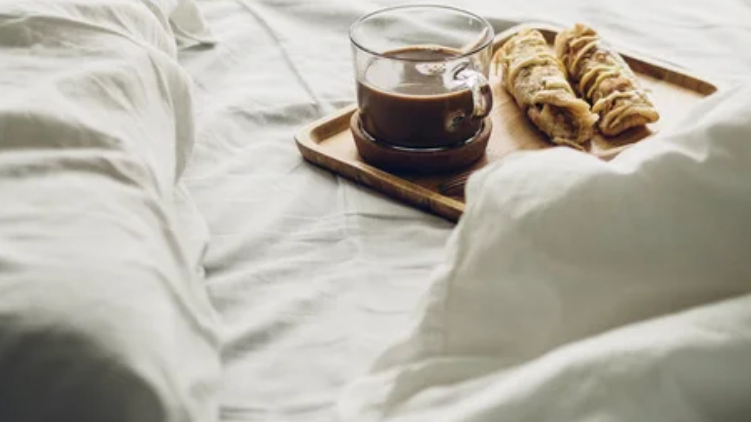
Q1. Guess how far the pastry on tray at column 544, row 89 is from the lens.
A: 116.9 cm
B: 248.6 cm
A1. A

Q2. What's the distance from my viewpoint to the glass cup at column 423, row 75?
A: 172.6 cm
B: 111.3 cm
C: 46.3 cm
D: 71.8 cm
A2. B

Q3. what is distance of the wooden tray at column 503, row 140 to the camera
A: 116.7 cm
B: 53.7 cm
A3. A

